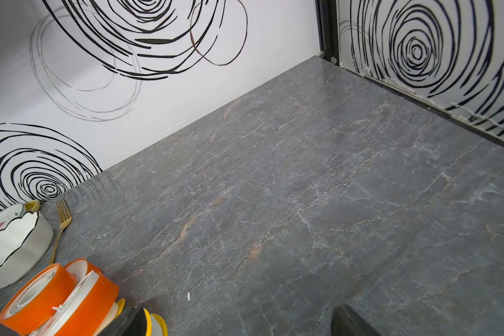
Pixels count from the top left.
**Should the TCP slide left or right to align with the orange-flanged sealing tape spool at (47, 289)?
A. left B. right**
A

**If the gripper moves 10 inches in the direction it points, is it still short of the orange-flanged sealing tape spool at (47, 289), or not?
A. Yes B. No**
B

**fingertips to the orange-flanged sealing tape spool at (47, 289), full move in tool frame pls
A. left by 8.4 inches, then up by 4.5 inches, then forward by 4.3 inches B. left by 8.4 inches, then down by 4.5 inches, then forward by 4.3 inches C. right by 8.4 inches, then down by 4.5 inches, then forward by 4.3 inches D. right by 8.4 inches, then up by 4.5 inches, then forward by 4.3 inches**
B

